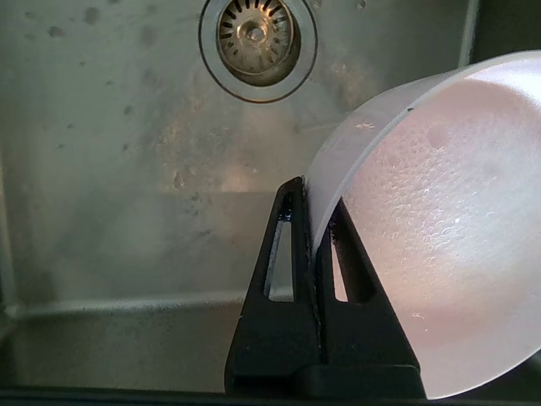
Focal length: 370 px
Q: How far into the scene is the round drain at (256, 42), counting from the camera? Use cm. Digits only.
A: 34.7
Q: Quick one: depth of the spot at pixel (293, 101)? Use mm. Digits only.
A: 372
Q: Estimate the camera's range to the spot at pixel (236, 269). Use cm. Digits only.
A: 39.3
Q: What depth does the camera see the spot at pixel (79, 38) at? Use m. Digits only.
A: 0.306
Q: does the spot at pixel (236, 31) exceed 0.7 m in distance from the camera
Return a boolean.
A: false
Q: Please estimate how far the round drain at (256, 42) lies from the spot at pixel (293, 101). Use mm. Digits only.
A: 67
